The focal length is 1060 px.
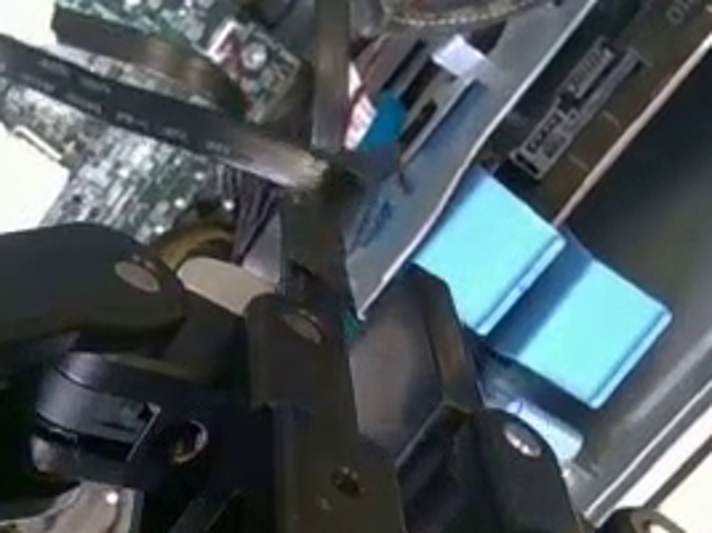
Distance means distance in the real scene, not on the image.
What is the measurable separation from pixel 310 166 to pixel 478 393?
4.9 centimetres

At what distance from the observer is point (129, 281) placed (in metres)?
0.11

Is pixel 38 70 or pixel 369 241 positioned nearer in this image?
pixel 38 70

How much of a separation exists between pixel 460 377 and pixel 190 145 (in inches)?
2.29

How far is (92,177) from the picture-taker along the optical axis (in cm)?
33.3

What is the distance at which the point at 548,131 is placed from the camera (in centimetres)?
21.0

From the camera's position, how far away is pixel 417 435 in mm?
125

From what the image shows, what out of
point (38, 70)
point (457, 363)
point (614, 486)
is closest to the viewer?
point (457, 363)

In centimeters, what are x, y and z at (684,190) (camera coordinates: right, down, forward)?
(8.6, -2.0, 28.1)

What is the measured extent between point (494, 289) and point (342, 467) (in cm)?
12.4

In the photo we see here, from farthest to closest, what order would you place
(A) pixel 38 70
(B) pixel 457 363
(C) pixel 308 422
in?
(A) pixel 38 70
(B) pixel 457 363
(C) pixel 308 422

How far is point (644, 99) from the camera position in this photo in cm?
21.0

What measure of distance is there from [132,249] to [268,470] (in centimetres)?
3.5

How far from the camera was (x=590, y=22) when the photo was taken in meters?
0.21

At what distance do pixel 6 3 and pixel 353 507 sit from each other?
163 mm

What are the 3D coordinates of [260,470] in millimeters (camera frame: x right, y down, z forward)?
(-9, 18, 92)

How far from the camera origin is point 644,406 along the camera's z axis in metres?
0.23

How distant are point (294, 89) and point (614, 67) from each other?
13.9 cm

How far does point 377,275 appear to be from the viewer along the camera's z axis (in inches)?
8.48

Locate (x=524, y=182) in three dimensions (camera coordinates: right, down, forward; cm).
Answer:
(3.3, -1.6, 21.3)

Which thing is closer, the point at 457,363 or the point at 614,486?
the point at 457,363

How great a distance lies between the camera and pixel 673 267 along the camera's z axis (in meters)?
0.26
